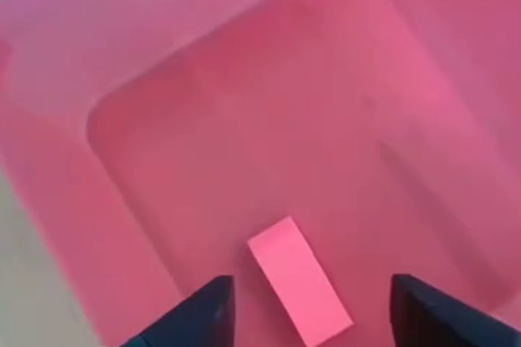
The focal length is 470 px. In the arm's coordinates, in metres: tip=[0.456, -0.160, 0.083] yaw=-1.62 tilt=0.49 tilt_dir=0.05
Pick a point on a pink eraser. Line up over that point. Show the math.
Pink eraser: pixel (280, 247)
Going straight down, the gripper lands at: (312, 285)
Error right in the image ~ -0.013 m
Error up in the image ~ 0.014 m
Image right, in the arm's axes = (cos(yaw), sin(yaw)) = (cos(-1.62), sin(-1.62)) = (-0.049, -0.999)
Image up, in the arm's axes = (-sin(yaw), cos(yaw)) = (0.999, -0.049)
Move = error right * image right + error up * image up = -0.013 * (-0.049, -0.999) + 0.014 * (0.999, -0.049) = (0.015, 0.012) m
Target = tip + move = (0.456, -0.160) + (0.015, 0.012) = (0.471, -0.148) m
Distance to move = sqrt(0.015**2 + 0.012**2) = 0.019 m
Lined up to begin with (within 0.02 m)? 0.019 < 0.02, so yes
